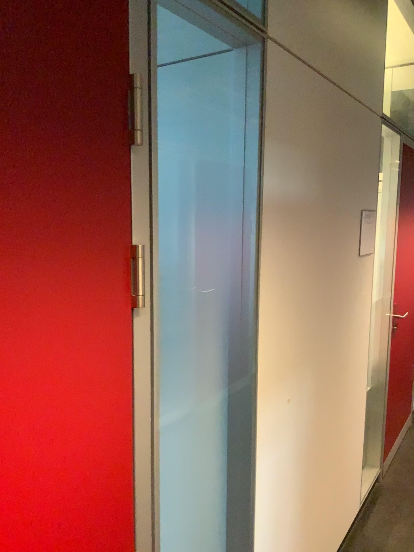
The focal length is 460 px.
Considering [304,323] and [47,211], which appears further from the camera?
[304,323]

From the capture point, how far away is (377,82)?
2246 millimetres

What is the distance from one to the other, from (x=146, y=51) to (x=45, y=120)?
281mm

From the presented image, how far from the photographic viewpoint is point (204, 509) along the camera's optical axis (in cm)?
156

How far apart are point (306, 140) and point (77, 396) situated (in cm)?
113

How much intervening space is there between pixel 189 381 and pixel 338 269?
0.82 metres

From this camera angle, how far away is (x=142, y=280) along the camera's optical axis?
90 cm

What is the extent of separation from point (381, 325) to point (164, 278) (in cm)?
183

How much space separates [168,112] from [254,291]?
2.16 ft

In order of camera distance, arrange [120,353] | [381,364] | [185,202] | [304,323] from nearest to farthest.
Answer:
1. [120,353]
2. [185,202]
3. [304,323]
4. [381,364]

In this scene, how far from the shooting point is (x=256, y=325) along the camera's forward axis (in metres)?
1.33

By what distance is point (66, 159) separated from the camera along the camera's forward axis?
28.5 inches

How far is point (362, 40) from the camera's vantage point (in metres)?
1.96

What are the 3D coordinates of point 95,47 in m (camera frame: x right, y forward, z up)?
(-0.18, 0.75, 0.37)

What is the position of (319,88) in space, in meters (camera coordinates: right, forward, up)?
(0.39, 1.60, 0.63)

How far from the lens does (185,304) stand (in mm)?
1546

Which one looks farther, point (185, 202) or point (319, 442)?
point (319, 442)

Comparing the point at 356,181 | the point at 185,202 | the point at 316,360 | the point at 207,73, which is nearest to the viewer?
the point at 207,73

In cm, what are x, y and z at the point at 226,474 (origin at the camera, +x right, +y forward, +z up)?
(6, 144, -64)

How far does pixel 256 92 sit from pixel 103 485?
101cm

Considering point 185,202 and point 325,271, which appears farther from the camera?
point 325,271

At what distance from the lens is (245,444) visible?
4.47ft

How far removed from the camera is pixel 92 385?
2.66 feet
